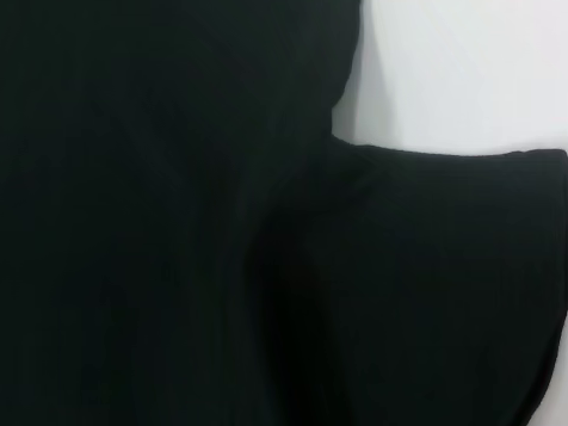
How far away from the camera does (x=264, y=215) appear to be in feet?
0.825

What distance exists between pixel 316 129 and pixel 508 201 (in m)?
0.072

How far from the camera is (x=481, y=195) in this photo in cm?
22.8

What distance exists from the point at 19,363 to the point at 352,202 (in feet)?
0.471

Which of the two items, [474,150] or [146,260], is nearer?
[474,150]

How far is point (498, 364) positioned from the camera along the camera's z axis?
0.211m

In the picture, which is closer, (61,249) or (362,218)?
(362,218)

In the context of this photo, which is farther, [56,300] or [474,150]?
[56,300]

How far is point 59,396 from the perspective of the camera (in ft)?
0.876

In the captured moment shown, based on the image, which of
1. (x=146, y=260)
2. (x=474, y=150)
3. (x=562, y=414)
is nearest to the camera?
(x=562, y=414)

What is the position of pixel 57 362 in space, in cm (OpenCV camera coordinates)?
(-8.5, 5.6, 27.2)

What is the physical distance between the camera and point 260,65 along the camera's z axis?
0.280m

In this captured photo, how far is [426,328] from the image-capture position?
22.1 centimetres

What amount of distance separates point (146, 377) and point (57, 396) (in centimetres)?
3.8

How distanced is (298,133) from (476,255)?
78 mm

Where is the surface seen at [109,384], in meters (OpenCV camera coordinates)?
(-0.063, 0.062, 0.260)

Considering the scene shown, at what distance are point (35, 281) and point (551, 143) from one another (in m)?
0.199

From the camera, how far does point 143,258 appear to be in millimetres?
272

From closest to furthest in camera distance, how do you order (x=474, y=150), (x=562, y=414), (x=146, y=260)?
(x=562, y=414)
(x=474, y=150)
(x=146, y=260)

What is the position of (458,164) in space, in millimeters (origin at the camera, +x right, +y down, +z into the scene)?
(56, -16, 235)

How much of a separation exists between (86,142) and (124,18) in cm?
5.9

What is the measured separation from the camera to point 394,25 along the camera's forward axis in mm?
264

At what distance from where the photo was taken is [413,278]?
227 mm
